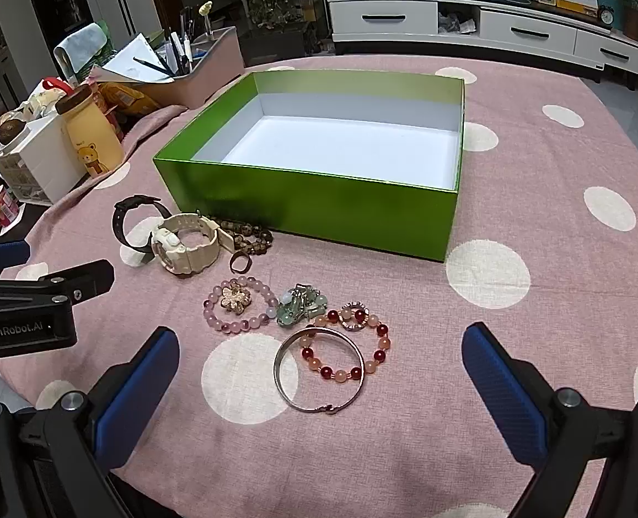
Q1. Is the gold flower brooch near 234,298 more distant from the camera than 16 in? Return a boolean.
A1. False

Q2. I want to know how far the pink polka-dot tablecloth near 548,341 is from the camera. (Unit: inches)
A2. 8 in

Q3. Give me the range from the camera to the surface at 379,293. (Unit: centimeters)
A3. 25 cm

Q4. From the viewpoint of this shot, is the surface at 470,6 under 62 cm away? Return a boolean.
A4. False

